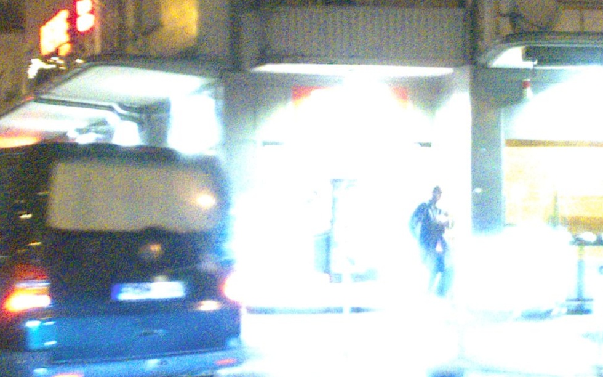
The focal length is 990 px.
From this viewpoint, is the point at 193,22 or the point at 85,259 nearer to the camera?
the point at 85,259

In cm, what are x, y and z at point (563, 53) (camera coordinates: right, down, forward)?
(345, -170, 1282)

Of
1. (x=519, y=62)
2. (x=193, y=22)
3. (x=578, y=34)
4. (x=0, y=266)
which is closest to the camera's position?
(x=0, y=266)

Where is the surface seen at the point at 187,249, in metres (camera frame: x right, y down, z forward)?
(-0.80, 0.41, 7.19)

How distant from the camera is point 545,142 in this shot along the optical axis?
14506 mm

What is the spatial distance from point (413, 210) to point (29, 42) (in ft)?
57.9

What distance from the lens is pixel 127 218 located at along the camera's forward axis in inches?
281

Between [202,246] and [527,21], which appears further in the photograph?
[527,21]

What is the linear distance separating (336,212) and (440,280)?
459cm

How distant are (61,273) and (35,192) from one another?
558 millimetres

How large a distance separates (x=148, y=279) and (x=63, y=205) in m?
0.74

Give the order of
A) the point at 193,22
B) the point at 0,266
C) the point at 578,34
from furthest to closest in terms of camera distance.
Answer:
1. the point at 193,22
2. the point at 578,34
3. the point at 0,266

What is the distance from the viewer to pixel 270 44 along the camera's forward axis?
14929mm

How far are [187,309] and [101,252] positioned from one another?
0.73 meters

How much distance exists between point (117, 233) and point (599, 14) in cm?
1000

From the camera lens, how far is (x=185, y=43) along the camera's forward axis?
52.8 feet

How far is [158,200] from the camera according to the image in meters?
7.30

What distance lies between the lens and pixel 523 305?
13.7 meters

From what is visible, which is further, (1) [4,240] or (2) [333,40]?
(2) [333,40]

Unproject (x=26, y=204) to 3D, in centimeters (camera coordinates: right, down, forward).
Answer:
(-179, 10, 677)

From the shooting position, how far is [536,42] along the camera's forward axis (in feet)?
41.9

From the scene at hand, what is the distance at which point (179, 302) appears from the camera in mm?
7174

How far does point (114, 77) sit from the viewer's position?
16.2 metres
